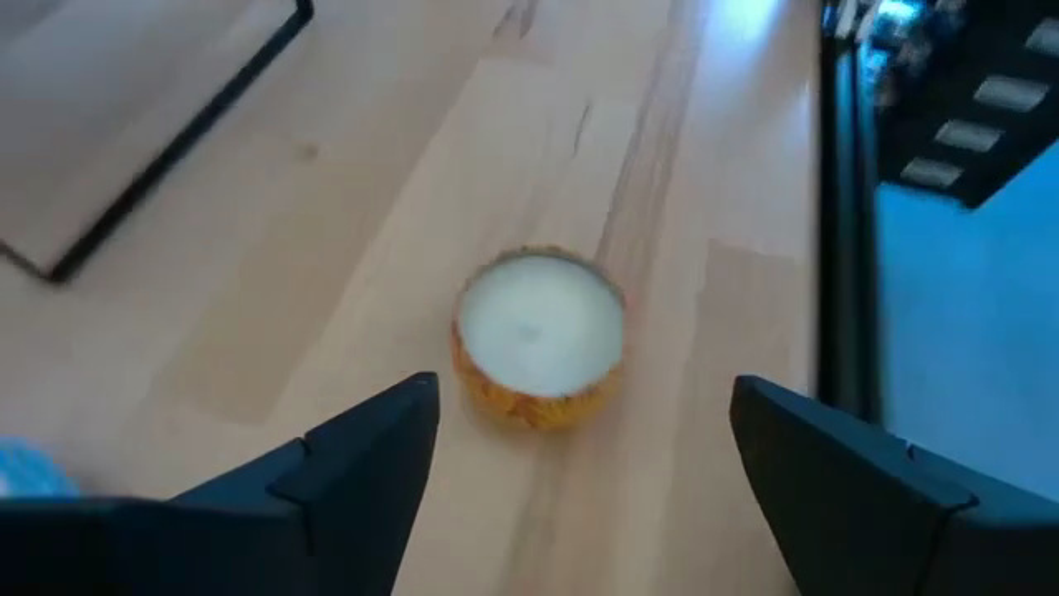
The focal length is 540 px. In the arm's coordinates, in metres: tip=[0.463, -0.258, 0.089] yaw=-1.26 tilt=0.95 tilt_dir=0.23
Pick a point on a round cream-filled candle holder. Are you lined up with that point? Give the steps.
Round cream-filled candle holder: pixel (538, 320)
Spot straight below the gripper: (536, 503)
Offset right in the image ~ -0.003 m
Offset up in the image ~ 0.052 m
Image right, in the arm's axes = (cos(yaw), sin(yaw)) = (cos(-1.26), sin(-1.26)) = (0.306, -0.952)
Image up, in the arm's axes = (-sin(yaw), cos(yaw)) = (0.952, 0.306)
Move = offset right * image right + offset up * image up = -0.003 * (0.306, -0.952) + 0.052 * (0.952, 0.306) = (0.049, 0.019) m
Goal = tip + move = (0.463, -0.258) + (0.049, 0.019) = (0.512, -0.239) m
Distance to move = sqrt(0.049**2 + 0.019**2) = 0.053 m
Lined up (within 0.02 m)? 0.053 >= 0.02, so no
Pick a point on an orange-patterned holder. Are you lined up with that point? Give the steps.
Orange-patterned holder: pixel (523, 411)
Spot straight below the gripper: (536, 503)
Offset right in the image ~ -0.008 m
Offset up in the image ~ 0.021 m
Image right, in the arm's axes = (cos(yaw), sin(yaw)) = (cos(-1.26), sin(-1.26)) = (0.306, -0.952)
Image up, in the arm's axes = (-sin(yaw), cos(yaw)) = (0.952, 0.306)
Move = offset right * image right + offset up * image up = -0.008 * (0.306, -0.952) + 0.021 * (0.952, 0.306) = (0.018, 0.014) m
Goal = tip + move = (0.463, -0.258) + (0.018, 0.014) = (0.481, -0.244) m
Distance to move = sqrt(0.018**2 + 0.014**2) = 0.023 m
Lined up (within 0.02 m)? 0.023 >= 0.02, so no
